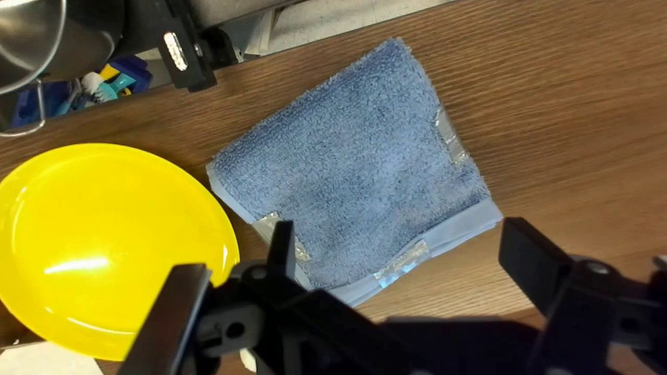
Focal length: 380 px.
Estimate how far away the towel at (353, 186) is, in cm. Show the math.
True size ≈ 15.0 cm
Endpoints: (297, 98), (408, 271)
Apparent size = √((408 - 297)² + (271 - 98)²) = 206 px
Depth = focal length × true size / apparent size = 380 × 15.0 / 206 = 27.7 cm
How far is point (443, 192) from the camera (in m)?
0.274
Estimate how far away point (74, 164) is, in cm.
27.3
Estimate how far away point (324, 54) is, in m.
0.263
